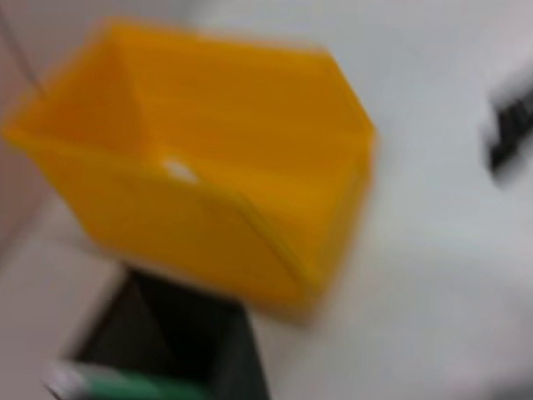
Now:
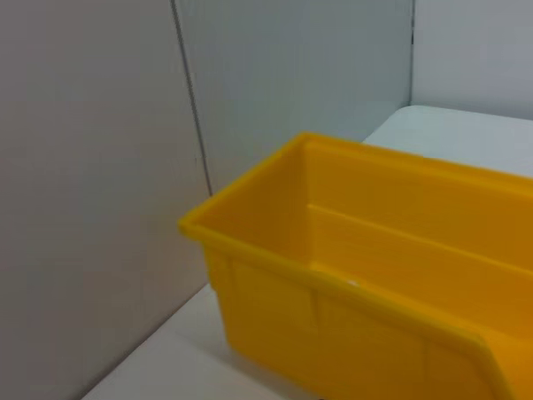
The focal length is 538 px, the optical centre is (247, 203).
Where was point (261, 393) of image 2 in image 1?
[116, 268]
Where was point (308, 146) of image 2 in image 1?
[125, 45]
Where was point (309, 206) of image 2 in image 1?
[140, 100]
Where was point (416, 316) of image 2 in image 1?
[199, 186]
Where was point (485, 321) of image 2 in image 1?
[294, 177]
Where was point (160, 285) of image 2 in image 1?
[12, 194]
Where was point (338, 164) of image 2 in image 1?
[154, 59]
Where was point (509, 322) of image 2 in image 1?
[310, 175]
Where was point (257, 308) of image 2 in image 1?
[93, 200]
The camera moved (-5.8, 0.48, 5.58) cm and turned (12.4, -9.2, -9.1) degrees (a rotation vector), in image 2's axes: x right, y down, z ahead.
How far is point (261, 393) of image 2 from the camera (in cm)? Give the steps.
Match in image 1: (116, 268)
Lens distortion: small
With the camera's turn undone = (116, 268) rotated by (-12.4, 9.2, 9.1) degrees = (183, 372)
Shift in x = 183 - 261 = -78 px
Pixels from centre = 183 - 247 = -64 px
Depth = (focal length * move right - pixels from centre * move ahead) / shift = (538 * (-5.8) - (-64) * 5.58) / (-78) = (-3120.4 - (-357.12)) / (-78) = -2763.28 / (-78) = 35.4 cm
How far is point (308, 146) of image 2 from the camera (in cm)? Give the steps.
Match in image 1: (125, 45)
Lens distortion: small
With the camera's turn undone = (125, 45) rotated by (-12.4, 9.2, 9.1) degrees = (232, 158)
Shift in x = 232 - 308 = -76 px
Pixels from centre = 232 - 247 = -15 px
Depth = (focal length * move right - pixels from centre * move ahead) / shift = (538 * (-5.8) - (-15) * 5.58) / (-76) = (-3120.4 - (-83.7)) / (-76) = -3036.7 / (-76) = 40.0 cm
